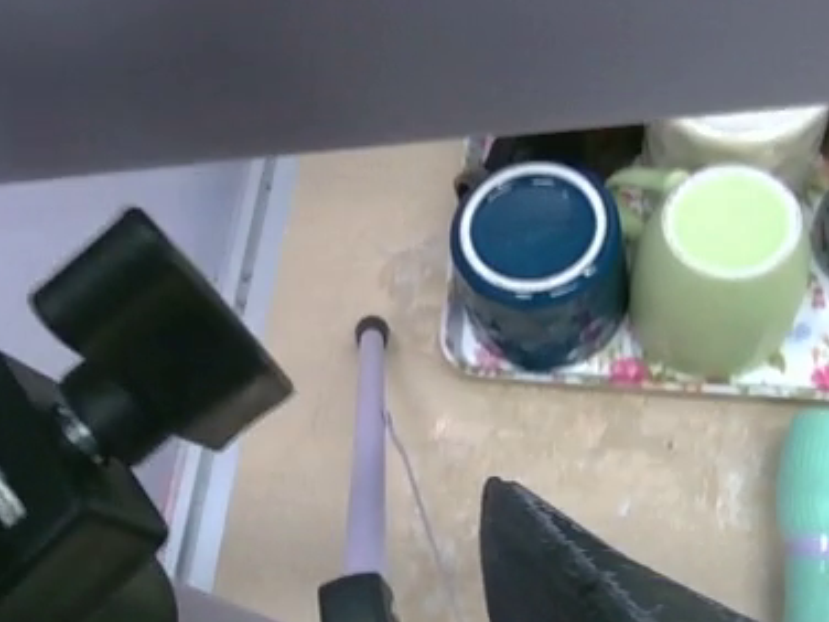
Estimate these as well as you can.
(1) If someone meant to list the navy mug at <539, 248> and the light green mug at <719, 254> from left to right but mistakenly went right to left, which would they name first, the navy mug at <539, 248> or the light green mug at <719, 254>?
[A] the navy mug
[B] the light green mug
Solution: B
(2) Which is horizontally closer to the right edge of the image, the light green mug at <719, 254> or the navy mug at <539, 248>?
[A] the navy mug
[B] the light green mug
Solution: B
